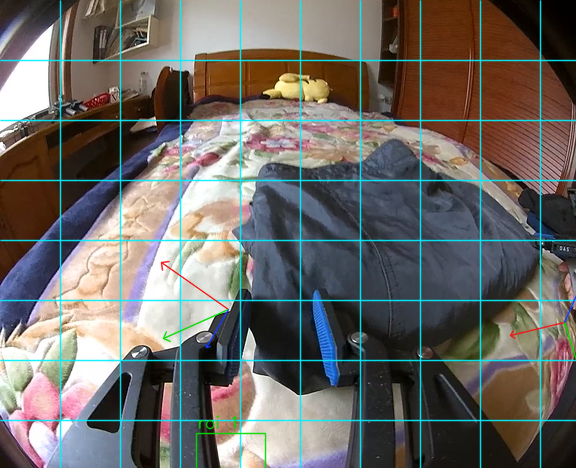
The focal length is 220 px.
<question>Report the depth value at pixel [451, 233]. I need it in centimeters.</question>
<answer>Roughly 18 cm</answer>
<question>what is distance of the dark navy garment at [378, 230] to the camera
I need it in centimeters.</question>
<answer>Roughly 19 cm</answer>
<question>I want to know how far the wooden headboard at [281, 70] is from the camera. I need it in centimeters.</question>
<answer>Roughly 134 cm</answer>
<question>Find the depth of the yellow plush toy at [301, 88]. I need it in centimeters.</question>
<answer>Roughly 128 cm</answer>
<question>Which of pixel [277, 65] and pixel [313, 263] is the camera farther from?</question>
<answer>Pixel [277, 65]</answer>
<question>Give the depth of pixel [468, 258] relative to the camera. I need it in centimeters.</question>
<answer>Roughly 15 cm</answer>
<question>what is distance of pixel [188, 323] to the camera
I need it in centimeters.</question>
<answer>Roughly 16 cm</answer>
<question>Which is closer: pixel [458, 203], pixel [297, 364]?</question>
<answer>Pixel [297, 364]</answer>
